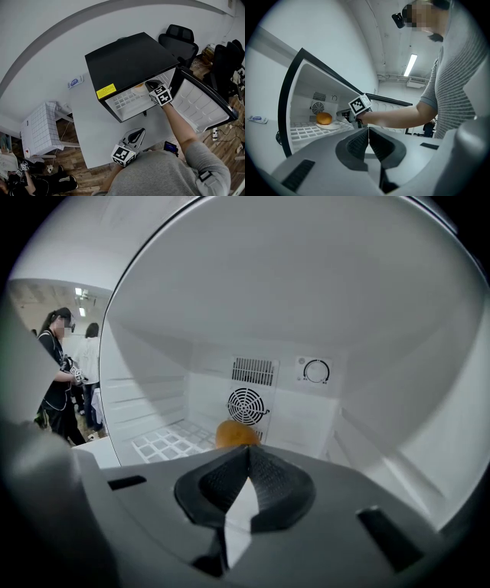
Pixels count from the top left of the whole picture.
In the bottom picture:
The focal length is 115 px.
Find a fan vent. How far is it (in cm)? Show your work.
Position in the image: (247, 405)
Endpoints: (232, 392), (260, 420)
Size in pixels = √((260 - 232)² + (420 - 392)²) = 40 px
Physical size ≈ 8.4 cm
Depth = focal length × physical size / size in pixels = 115 × 8.4 / 40 = 24.1 cm
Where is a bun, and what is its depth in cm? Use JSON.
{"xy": [233, 434], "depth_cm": 16.3}
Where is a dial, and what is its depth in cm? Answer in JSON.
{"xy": [314, 371], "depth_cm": 18.8}
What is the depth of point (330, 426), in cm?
17.8
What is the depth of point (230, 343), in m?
0.246
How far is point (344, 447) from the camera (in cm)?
12.2
